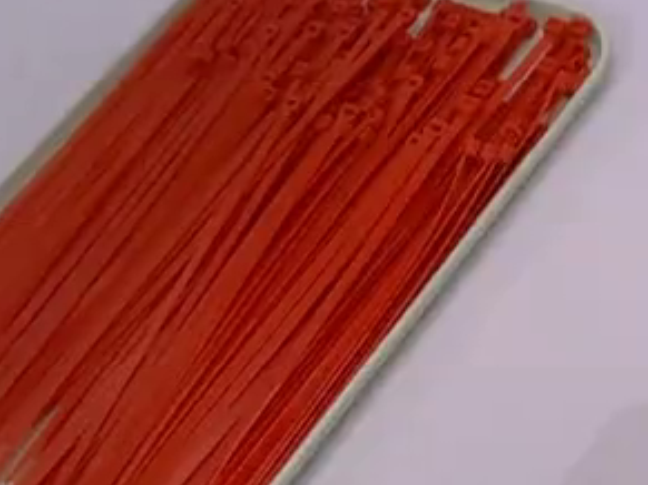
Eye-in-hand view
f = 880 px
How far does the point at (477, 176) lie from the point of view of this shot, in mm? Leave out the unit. 372
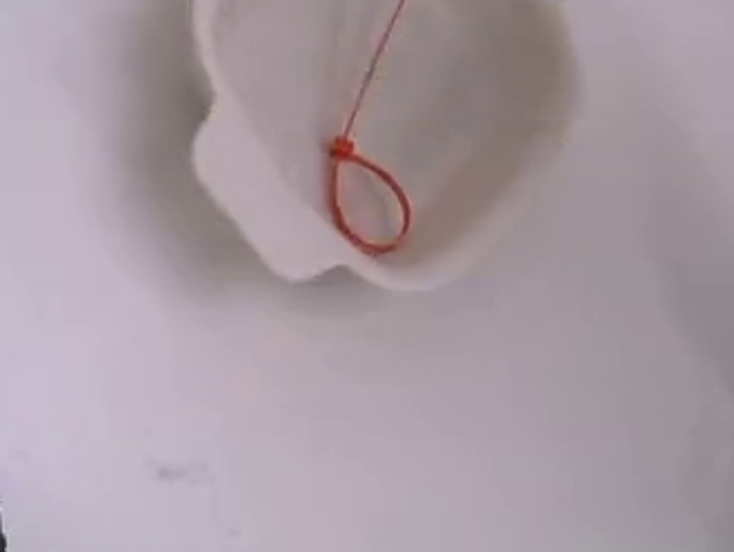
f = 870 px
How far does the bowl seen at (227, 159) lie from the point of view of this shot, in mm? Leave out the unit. 266
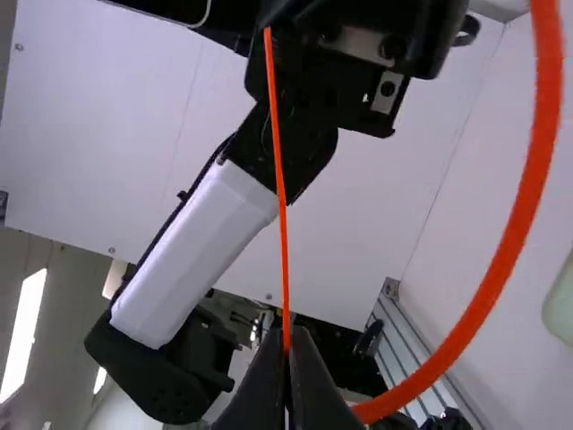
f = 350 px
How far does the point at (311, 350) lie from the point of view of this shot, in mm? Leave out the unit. 77
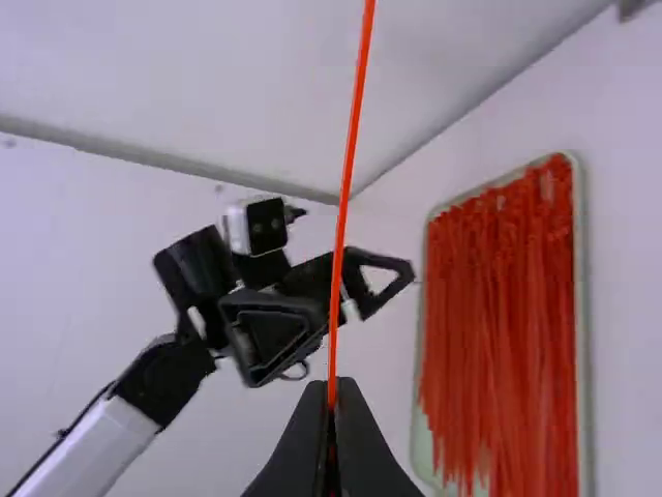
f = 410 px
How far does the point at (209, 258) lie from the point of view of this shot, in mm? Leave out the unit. 358
